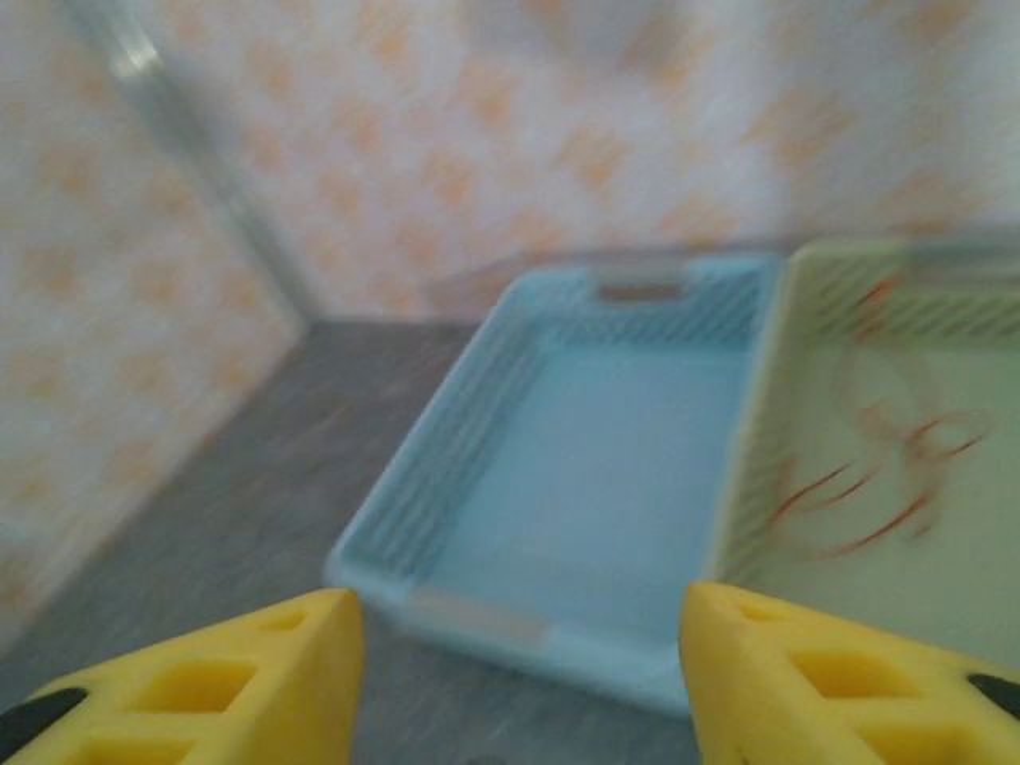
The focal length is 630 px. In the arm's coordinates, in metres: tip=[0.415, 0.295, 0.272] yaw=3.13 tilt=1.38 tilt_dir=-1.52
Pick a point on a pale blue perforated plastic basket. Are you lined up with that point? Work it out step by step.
Pale blue perforated plastic basket: at (533, 533)
Where the gripper would land if it went straight down: below the image
Error right in the image ≈ -0.076 m
Error up in the image ≈ 0.217 m
Image right, in the arm's axes = (cos(yaw), sin(yaw)) = (cos(3.13), sin(3.13)) = (-1.000, 0.012)
Image up, in the arm's axes = (-sin(yaw), cos(yaw)) = (-0.012, -1.000)
Move = error right × image right + error up × image up = -0.076 × (-1.000, 0.012) + 0.217 × (-0.012, -1.000) = (0.073, -0.218) m
Goal = tip + move = (0.415, 0.295) + (0.073, -0.218) = (0.488, 0.077) m
Distance to move = √(0.073² + (-0.218)²) = 0.230 m
Lined up (within 0.02 m)? 0.230 ≥ 0.02, so no
